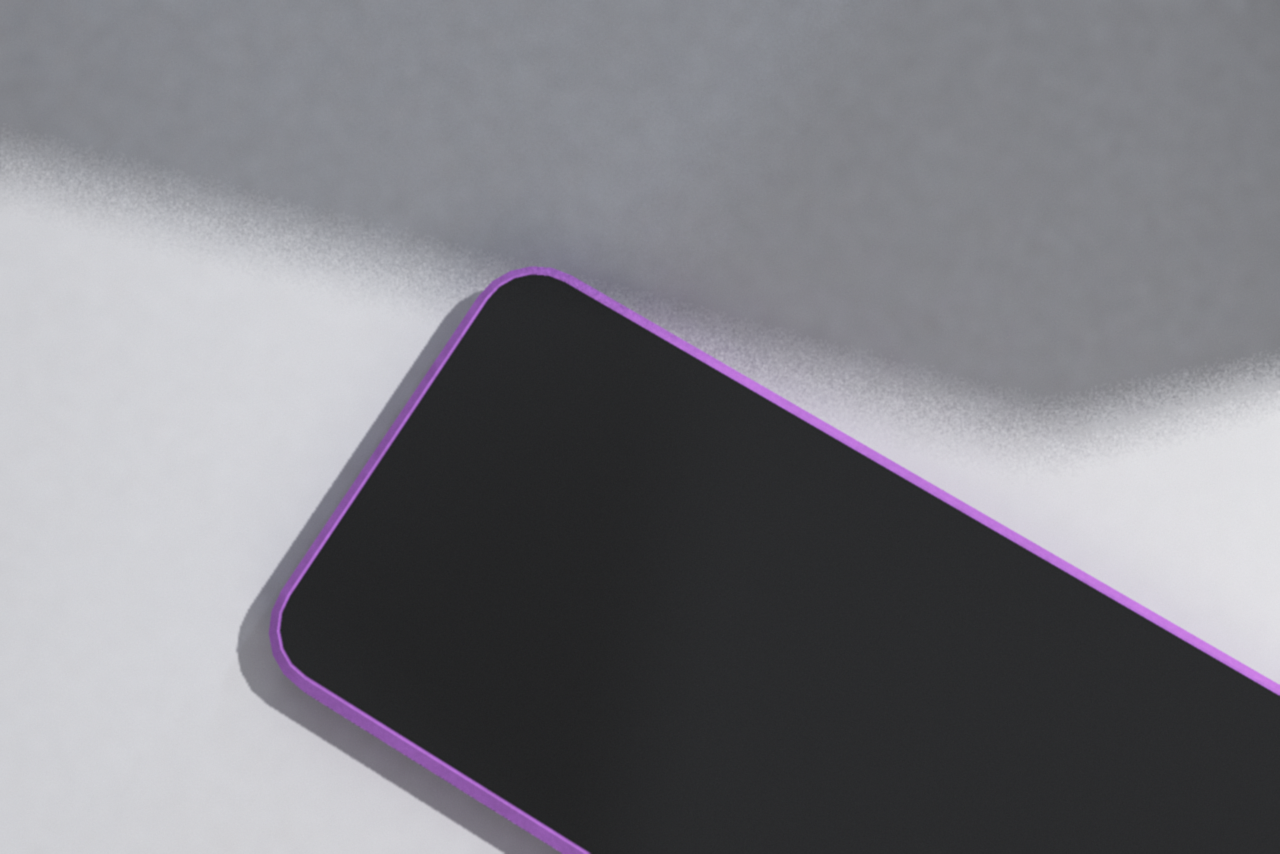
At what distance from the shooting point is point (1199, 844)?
26.8cm

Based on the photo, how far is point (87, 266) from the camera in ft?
0.977

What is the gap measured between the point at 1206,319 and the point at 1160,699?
0.212 ft

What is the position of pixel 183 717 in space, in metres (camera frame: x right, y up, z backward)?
(-0.069, -0.044, -0.279)

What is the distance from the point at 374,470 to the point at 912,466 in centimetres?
8.4

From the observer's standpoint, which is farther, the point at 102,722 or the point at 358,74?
the point at 358,74

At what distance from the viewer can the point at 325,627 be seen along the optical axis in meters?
0.274

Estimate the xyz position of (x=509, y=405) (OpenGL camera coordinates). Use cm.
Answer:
(-2.0, 0.3, -28.4)

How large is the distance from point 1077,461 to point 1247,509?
0.027 metres

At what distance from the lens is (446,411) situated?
284 millimetres

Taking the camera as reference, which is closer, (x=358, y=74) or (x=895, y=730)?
(x=895, y=730)

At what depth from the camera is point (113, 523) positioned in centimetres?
28.6

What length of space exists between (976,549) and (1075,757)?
0.111 feet

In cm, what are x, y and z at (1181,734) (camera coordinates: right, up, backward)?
(8.0, -4.5, -27.2)

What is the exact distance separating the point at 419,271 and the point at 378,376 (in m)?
0.019

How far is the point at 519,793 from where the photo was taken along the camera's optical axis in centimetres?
26.8

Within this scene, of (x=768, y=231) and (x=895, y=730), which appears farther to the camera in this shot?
(x=768, y=231)

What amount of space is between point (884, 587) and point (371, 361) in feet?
0.290

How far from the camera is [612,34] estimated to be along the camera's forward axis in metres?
0.311

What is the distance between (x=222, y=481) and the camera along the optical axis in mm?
289

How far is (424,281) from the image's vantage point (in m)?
0.298
